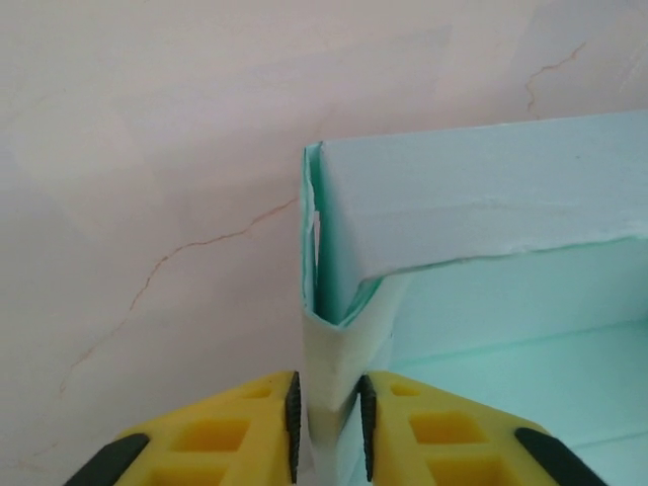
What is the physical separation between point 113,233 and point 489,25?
10.85 inches

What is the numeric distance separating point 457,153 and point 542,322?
9.6 centimetres

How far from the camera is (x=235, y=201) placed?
196 millimetres

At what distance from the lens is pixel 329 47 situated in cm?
26.2

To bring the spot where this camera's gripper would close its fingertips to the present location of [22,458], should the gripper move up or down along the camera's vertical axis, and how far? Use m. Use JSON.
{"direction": "down", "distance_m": 0.040}

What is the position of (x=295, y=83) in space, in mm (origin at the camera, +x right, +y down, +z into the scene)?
(-18, -97, 243)

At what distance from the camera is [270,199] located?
19.7 centimetres

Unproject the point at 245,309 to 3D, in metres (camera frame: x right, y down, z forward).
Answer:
(-0.033, 0.028, 0.167)

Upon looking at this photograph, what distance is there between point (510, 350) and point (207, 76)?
0.739 feet

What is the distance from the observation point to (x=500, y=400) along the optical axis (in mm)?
146

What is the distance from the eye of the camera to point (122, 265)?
0.581 ft

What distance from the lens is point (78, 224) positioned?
0.619 feet

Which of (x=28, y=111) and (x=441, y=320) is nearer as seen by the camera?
(x=441, y=320)

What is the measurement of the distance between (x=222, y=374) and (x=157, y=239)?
0.236ft

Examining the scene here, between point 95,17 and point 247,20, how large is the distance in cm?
10.8

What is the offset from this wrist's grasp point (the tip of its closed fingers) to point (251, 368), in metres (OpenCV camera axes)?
(-0.030, 0.014, 0.061)

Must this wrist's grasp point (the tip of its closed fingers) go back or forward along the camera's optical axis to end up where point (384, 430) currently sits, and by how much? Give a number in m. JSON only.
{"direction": "back", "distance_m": 0.029}

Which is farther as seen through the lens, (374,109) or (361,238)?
(374,109)

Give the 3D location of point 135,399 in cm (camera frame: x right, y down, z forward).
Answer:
(-7.1, 5.9, 14.8)

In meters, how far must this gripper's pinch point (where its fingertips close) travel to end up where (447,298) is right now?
0.073

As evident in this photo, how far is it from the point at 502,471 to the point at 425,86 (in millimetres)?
229

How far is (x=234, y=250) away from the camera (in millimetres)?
182

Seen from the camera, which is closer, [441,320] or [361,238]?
[361,238]

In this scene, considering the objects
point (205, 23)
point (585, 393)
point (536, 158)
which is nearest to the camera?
point (536, 158)

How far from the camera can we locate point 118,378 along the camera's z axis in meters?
0.152

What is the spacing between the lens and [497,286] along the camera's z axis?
0.486 feet

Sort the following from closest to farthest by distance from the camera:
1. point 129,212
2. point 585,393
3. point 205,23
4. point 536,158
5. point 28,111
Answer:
point 536,158, point 585,393, point 129,212, point 28,111, point 205,23
